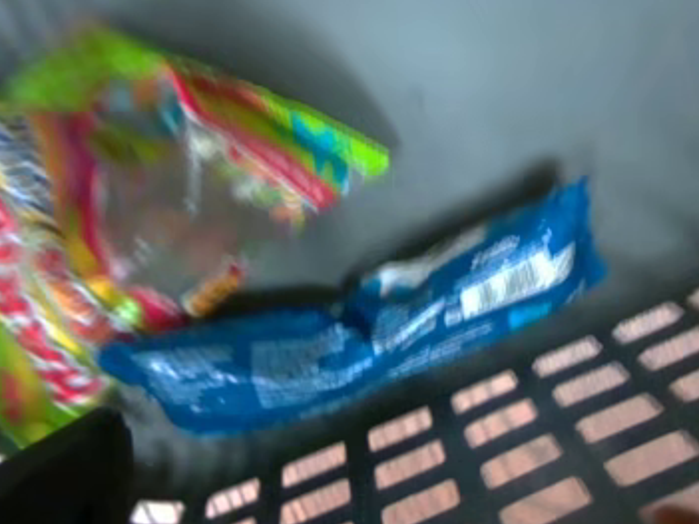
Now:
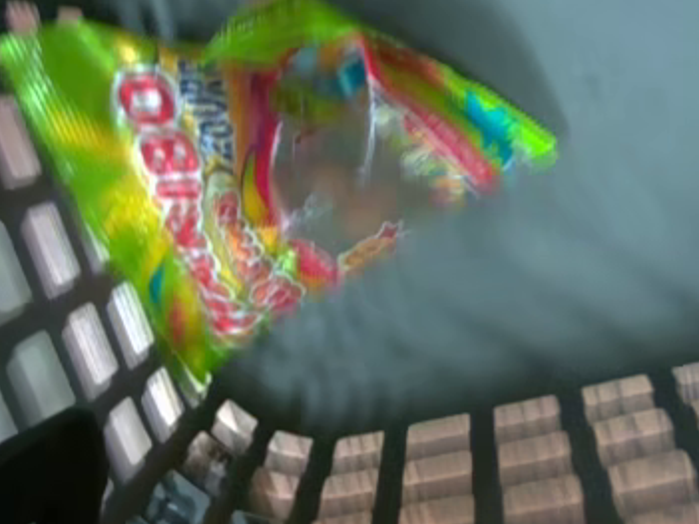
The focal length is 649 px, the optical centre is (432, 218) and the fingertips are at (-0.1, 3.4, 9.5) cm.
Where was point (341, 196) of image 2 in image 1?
[174, 235]
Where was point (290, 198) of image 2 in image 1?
[120, 245]
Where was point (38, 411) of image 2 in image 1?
out of view
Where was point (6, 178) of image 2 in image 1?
out of view
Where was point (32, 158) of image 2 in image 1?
out of view
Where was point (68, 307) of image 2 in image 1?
out of view
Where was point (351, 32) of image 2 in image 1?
[163, 68]
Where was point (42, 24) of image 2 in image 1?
out of view
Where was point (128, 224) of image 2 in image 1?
out of view
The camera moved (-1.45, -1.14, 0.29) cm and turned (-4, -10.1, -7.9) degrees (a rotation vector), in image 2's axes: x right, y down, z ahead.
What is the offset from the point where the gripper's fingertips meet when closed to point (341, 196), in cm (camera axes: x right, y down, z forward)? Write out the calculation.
Same point in image 1: (174, 235)
Lens distortion: small
With the camera's turn undone = (174, 235) rotated by (4, 10.1, 7.9) degrees = (301, 164)
Shift in x = 301 − 341 = -40 px
Pixels from centre = 301 − 432 = -131 px
Depth = (focal length × move right − pixels from centre × move ahead) ÷ shift = (649 × (-1.45) − (-131) × 0.29) ÷ (-40) = (-941.05 − (-37.99)) ÷ (-40) = -903.06 ÷ (-40) = 22.6 cm
Right of the camera = (x − centre x) × depth ÷ focal length = (341 − 432) × 22.6 ÷ 649 = -3.2 cm
Down from the camera = (y − centre y) × depth ÷ focal length = (196 − 218) × 22.6 ÷ 649 = -0.8 cm
From the fingertips = (right, down, depth) − fingertips = (-3.2, -0.8, 22.6) − (-0.1, 3.4, 9.5) = (-3.1, -4.2, 13.1) cm
Is that point where the fingertips would close? no
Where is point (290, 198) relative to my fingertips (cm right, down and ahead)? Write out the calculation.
Same point in image 1: (120, 245)
Lens distortion: small
With the camera's turn undone = (120, 245) rotated by (4, 10.1, 7.9) degrees = (253, 167)
Shift in x = 253 − 290 = -37 px
Pixels from centre = 253 − 432 = -179 px
Depth = (focal length × move right − pixels from centre × move ahead) ÷ shift = (649 × (-1.45) − (-179) × 0.29) ÷ (-37) = (-941.05 − (-51.91)) ÷ (-37) = -889.14 ÷ (-37) = 24.0 cm
Right of the camera = (x − centre x) × depth ÷ focal length = (290 − 432) × 24.0 ÷ 649 = -5.3 cm
Down from the camera = (y − centre y) × depth ÷ focal length = (198 − 218) × 24.0 ÷ 649 = -0.7 cm
From the fingertips = (right, down, depth) − fingertips = (-5.3, -0.7, 24.0) − (-0.1, 3.4, 9.5) = (-5.2, -4.1, 14.5) cm
Is that point where the fingertips would close? no
